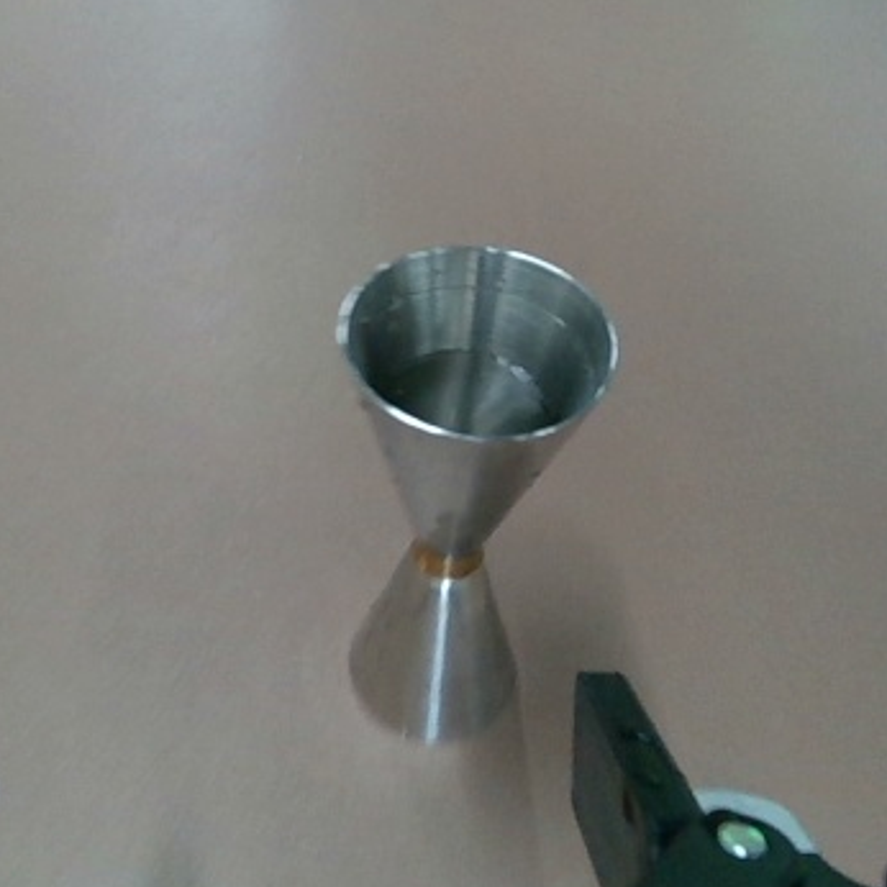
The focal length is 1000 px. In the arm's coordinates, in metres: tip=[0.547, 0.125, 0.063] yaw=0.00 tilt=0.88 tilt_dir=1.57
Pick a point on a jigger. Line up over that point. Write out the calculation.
Jigger: at (478, 352)
Going straight down, the gripper lands at: (305, 843)
Error right in the picture ≈ 0.037 m
Error up in the picture ≈ 0.060 m
Picture right, in the arm's axes = (cos(yaw), sin(yaw)) = (cos(0.00), sin(0.00)) = (1.000, 0.000)
Picture up, in the arm's axes = (-sin(yaw), cos(yaw)) = (0.000, 1.000)
Move = error right · picture right + error up · picture up = 0.037 · (1.000, 0.000) + 0.060 · (0.000, 1.000) = (0.037, 0.060) m
New position = tip + move = (0.547, 0.125) + (0.037, 0.060) = (0.584, 0.185) m
Distance to move = √(0.037² + 0.060²) = 0.070 m
Lined up to begin with (within 0.02 m)? 0.070 ≥ 0.02, so no
